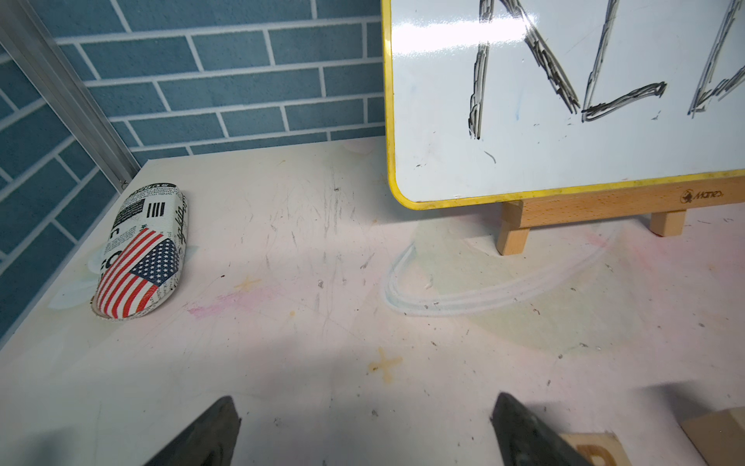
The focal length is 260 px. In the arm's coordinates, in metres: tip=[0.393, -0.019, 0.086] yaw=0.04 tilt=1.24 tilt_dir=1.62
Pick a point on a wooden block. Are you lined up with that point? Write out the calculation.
Wooden block: at (666, 225)
Where the gripper would land, going straight down: (367, 443)
Error right in the picture ≈ 0.273 m
Error up in the picture ≈ 0.151 m
Picture right, in the arm's axes = (cos(yaw), sin(yaw)) = (cos(0.04), sin(0.04)) = (0.999, 0.040)
Picture up, in the arm's axes = (-sin(yaw), cos(yaw)) = (-0.040, 0.999)
Move = error right · picture right + error up · picture up = 0.273 · (0.999, 0.040) + 0.151 · (-0.040, 0.999) = (0.267, 0.162) m
Target = tip + move = (0.393, -0.019) + (0.267, 0.162) = (0.660, 0.143) m
Distance to move = √(0.267² + 0.162²) = 0.312 m
Lined up (within 0.02 m)? 0.312 ≥ 0.02, so no
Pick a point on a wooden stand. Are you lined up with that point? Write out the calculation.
Wooden stand: at (663, 199)
Where the gripper would land, going straight down: (367, 443)
Error right in the picture ≈ 0.227 m
Error up in the picture ≈ 0.134 m
Picture right, in the arm's axes = (cos(yaw), sin(yaw)) = (cos(0.04), sin(0.04)) = (0.999, 0.040)
Picture up, in the arm's axes = (-sin(yaw), cos(yaw)) = (-0.040, 0.999)
Move = error right · picture right + error up · picture up = 0.227 · (0.999, 0.040) + 0.134 · (-0.040, 0.999) = (0.221, 0.143) m
Target = tip + move = (0.393, -0.019) + (0.221, 0.143) = (0.614, 0.124) m
Distance to move = √(0.221² + 0.143²) = 0.263 m
Lined up (within 0.02 m)? 0.263 ≥ 0.02, so no
